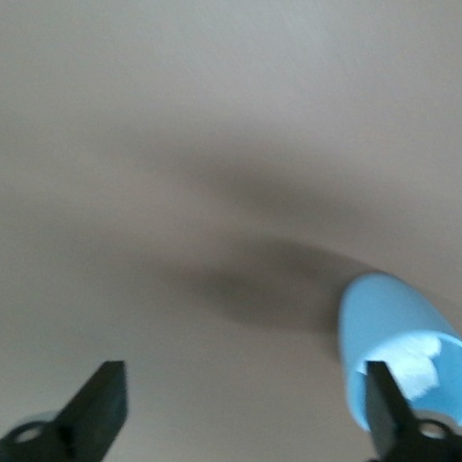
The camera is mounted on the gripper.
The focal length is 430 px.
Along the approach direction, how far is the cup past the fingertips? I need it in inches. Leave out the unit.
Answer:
3.9
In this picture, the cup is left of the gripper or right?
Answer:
right
